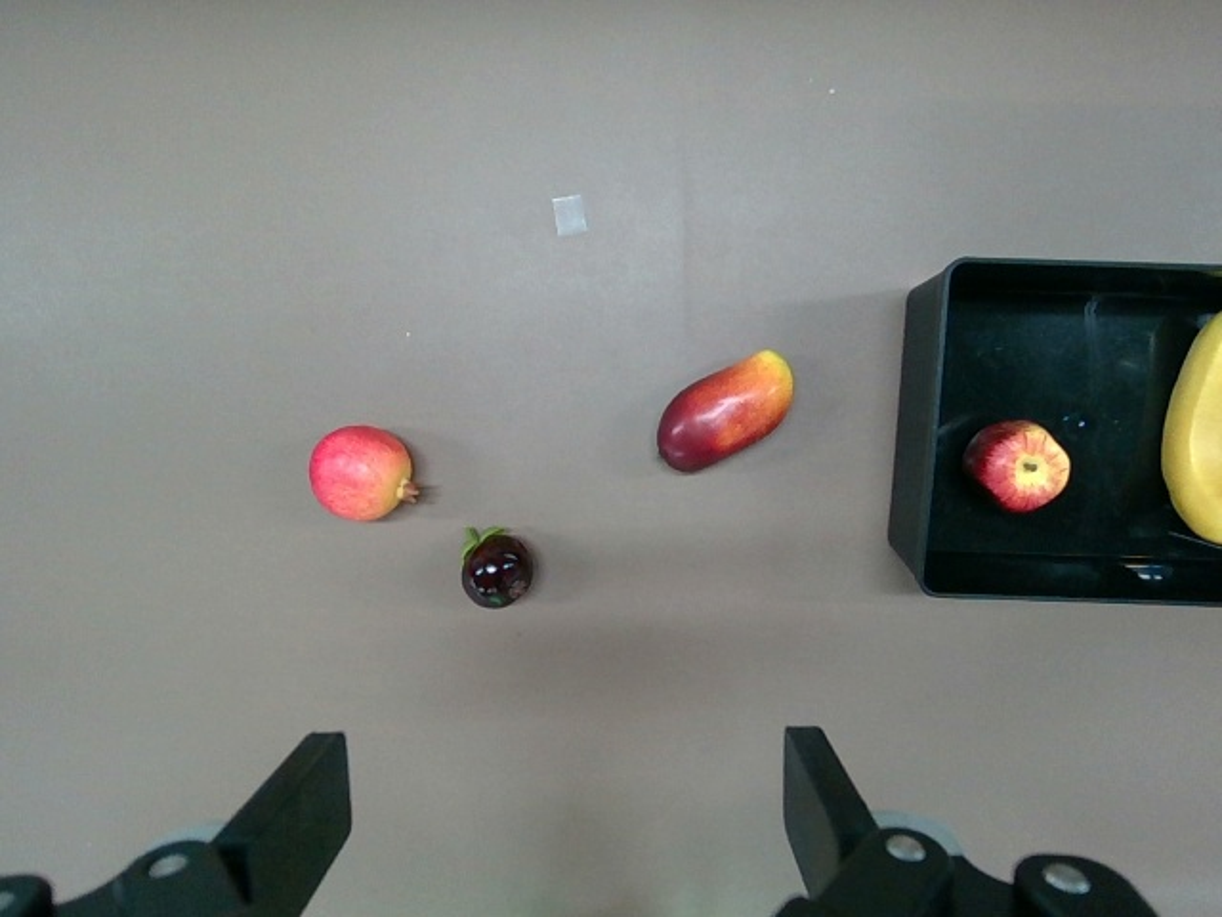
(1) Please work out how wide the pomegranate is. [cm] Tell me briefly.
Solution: The width across the pomegranate works out to 7.8 cm.
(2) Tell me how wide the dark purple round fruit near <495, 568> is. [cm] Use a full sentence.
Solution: The true width of the dark purple round fruit near <495, 568> is 5.7 cm.
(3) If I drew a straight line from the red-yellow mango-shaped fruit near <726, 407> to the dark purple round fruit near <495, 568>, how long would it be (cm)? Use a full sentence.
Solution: A string stretched from the red-yellow mango-shaped fruit near <726, 407> to the dark purple round fruit near <495, 568> would measure 22.0 cm.
